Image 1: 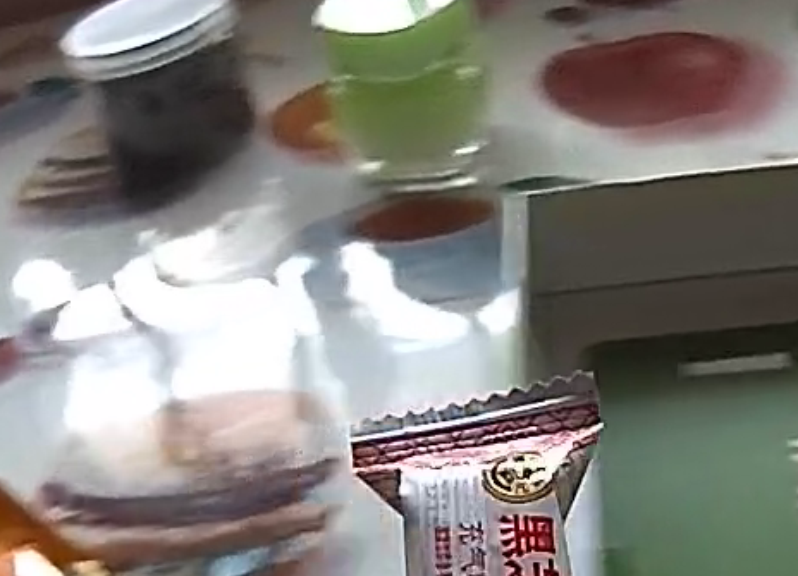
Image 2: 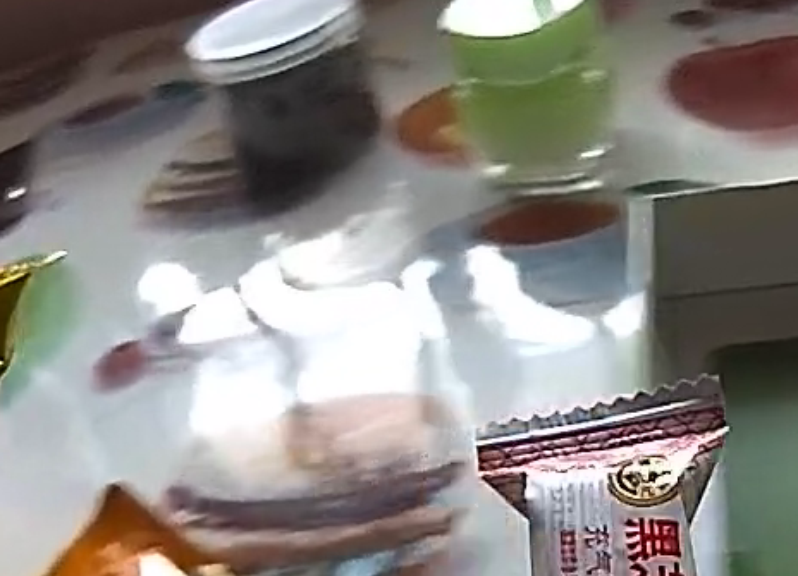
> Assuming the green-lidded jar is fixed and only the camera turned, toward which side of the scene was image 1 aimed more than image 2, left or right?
Right.
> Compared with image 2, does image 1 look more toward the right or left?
Right.
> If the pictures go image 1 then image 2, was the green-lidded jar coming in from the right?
No.
